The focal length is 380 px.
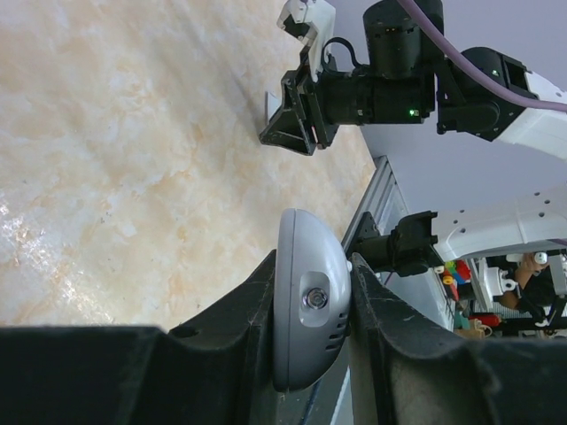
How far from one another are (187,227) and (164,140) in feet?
0.29

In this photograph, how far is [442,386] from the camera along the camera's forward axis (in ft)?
0.15

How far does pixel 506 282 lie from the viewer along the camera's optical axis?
1.47 metres

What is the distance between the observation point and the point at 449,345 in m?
0.06

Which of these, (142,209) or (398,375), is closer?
(398,375)

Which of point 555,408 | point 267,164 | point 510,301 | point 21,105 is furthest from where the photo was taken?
point 510,301

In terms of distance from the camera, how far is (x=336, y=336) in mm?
91

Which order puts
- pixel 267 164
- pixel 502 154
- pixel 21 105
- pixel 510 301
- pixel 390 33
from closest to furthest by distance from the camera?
pixel 21 105 < pixel 390 33 < pixel 267 164 < pixel 502 154 < pixel 510 301

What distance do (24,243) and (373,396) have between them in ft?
0.89

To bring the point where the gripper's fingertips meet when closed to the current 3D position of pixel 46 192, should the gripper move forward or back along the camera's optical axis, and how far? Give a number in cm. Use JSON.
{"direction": "forward", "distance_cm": 13.7}

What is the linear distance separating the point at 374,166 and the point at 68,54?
62.9 centimetres

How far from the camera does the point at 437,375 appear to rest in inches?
1.74

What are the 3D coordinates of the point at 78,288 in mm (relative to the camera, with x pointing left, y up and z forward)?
(150, -55, 292)

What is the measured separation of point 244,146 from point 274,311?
0.40 metres

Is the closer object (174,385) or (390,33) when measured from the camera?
(174,385)

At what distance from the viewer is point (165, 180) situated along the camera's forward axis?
37.1 centimetres

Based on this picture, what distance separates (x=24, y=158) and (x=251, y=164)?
248 millimetres

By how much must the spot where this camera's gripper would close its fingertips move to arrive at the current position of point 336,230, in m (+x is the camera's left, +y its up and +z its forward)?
(-0.076, -0.011, 0.482)

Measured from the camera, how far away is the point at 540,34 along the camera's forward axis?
621mm

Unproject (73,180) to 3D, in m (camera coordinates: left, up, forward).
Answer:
(0.159, 0.025, 0.302)

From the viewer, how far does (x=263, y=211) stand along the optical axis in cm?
48.5

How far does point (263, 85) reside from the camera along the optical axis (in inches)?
20.89

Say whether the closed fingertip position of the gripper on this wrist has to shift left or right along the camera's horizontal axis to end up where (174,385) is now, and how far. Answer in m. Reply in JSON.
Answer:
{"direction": "left", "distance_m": 0.023}

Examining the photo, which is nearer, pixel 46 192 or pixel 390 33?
pixel 46 192

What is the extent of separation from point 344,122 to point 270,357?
36.4 cm

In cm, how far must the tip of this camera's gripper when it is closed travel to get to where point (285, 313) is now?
6.1

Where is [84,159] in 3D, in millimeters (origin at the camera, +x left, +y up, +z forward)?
(155, 41, 312)
